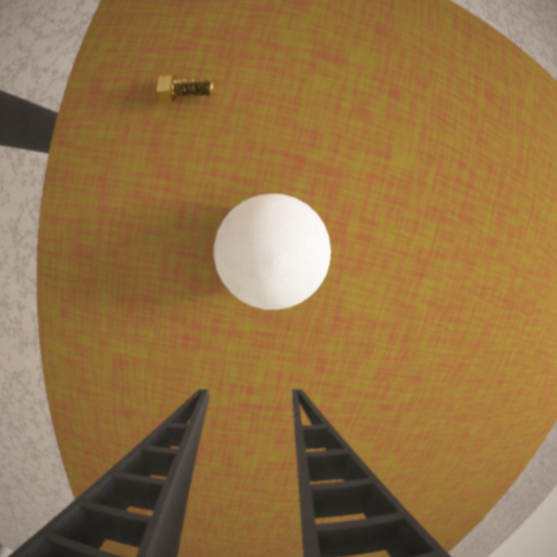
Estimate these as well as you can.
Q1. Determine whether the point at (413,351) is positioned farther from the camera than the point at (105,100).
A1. Yes.

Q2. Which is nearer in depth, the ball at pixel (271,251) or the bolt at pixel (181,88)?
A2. The ball.

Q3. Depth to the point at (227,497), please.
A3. 27 cm.

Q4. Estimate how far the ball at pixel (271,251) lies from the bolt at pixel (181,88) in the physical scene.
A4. 13 cm.

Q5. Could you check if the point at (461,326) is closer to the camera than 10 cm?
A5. No.

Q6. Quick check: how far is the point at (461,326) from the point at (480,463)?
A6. 25 cm.

